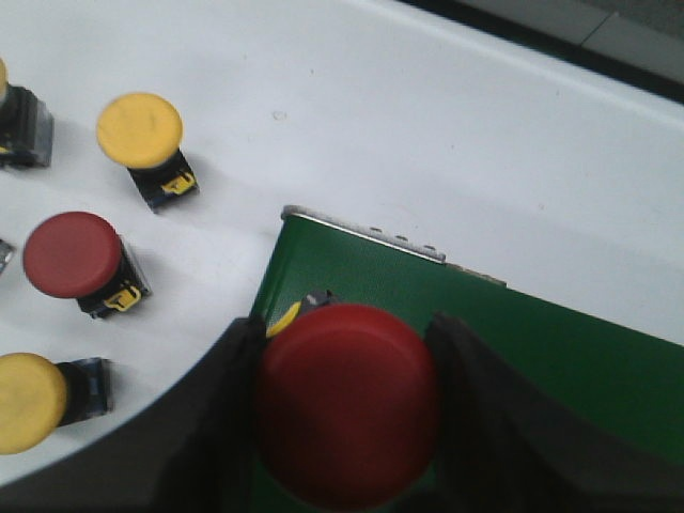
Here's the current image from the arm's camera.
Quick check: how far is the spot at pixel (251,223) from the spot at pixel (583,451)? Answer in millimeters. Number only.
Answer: 262
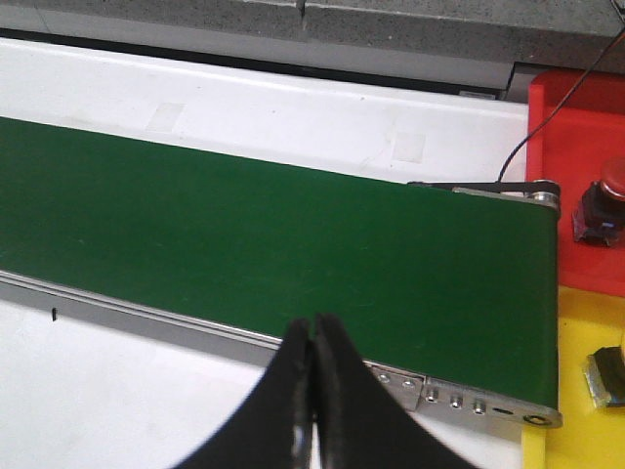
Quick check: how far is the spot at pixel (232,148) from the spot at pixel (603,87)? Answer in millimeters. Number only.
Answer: 373
